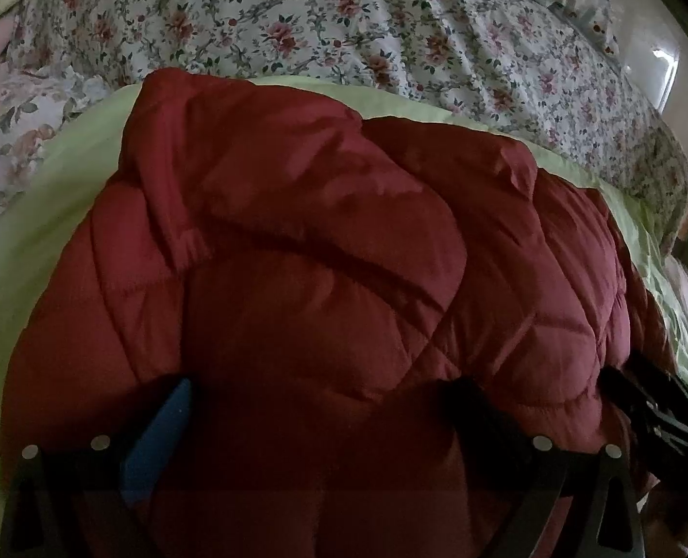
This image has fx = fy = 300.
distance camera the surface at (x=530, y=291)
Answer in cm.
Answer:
11.1 centimetres.
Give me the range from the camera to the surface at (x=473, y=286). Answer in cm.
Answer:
11.3 centimetres.
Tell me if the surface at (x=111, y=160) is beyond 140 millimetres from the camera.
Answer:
Yes.
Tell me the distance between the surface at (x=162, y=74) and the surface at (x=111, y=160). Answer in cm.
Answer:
18.5 centimetres.
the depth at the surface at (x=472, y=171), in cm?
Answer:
16.0 centimetres.
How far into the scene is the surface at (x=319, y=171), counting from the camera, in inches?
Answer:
4.8 inches.
